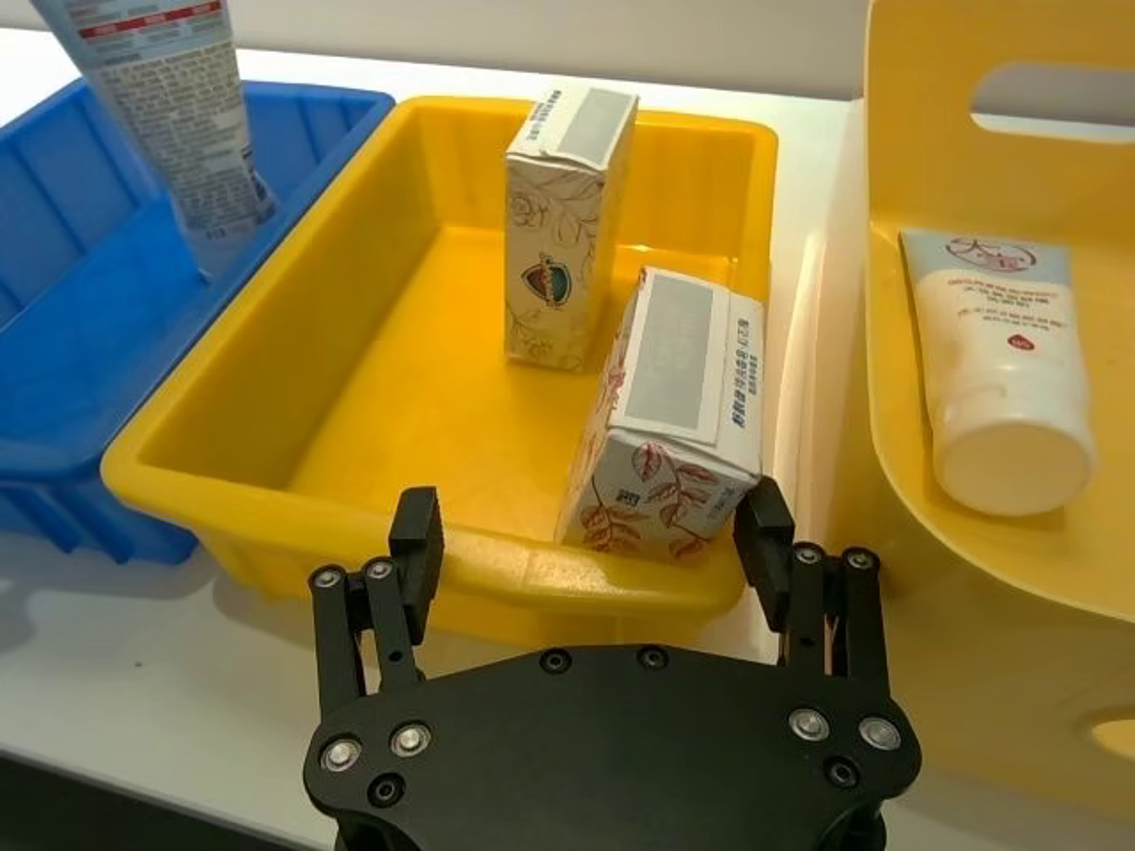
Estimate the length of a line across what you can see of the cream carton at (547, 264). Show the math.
Real size ≈ 10.6 cm
Opposite edges: (530, 362), (579, 86)
Size in the image = √((579 − 530)² + (362 − 86)²) = 280 px
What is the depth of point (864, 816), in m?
0.099
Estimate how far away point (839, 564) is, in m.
0.152
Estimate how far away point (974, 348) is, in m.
0.249
